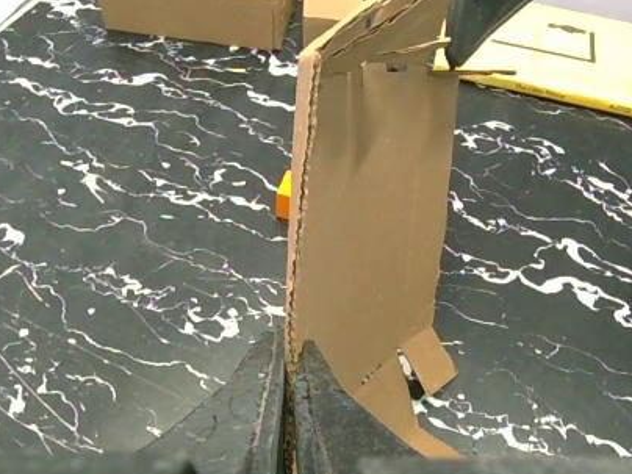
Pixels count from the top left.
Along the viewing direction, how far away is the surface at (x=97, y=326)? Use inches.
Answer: 17.2 in.
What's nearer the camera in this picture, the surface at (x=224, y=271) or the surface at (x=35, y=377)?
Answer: The surface at (x=35, y=377).
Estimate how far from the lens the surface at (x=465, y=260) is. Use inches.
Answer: 19.7 in.
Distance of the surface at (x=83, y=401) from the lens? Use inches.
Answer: 15.8 in.
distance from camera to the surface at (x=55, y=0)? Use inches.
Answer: 26.9 in.
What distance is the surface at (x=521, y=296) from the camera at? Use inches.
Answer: 19.0 in.
